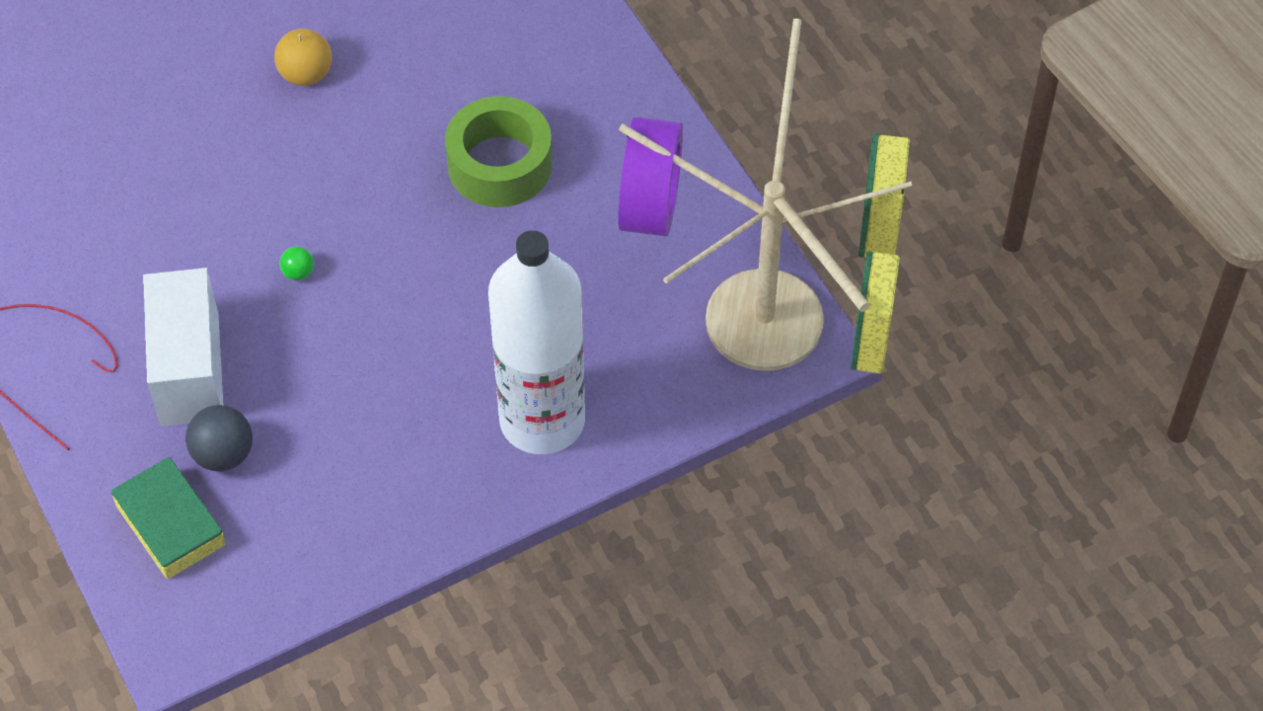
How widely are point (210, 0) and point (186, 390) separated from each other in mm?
565

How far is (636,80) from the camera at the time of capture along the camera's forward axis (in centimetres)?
285.2

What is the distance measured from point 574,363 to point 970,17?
1.66m

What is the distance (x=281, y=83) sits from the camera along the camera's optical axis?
2850mm

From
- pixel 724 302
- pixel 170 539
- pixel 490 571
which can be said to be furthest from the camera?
pixel 490 571

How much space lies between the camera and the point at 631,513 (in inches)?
137.17

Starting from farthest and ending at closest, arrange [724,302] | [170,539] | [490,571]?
[490,571], [724,302], [170,539]

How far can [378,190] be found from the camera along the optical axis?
2772 mm

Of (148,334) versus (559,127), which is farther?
(559,127)

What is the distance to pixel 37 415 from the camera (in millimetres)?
2620

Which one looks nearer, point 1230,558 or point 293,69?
point 293,69

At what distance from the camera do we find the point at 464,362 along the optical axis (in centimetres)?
265.4

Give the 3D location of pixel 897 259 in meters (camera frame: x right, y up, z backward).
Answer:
(0.252, 0.091, -2.423)

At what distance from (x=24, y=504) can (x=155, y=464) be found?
100.7 cm

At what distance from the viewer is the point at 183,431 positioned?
8.564 feet

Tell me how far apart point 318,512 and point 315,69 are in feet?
1.75

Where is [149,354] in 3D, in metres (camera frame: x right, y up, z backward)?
(-0.482, 0.001, -2.558)

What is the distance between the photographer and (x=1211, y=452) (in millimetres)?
3534

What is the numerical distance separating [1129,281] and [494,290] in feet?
5.03

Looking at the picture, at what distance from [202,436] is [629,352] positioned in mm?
449

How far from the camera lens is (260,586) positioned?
8.254 feet

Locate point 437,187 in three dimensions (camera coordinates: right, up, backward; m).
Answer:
(-0.210, 0.183, -2.774)
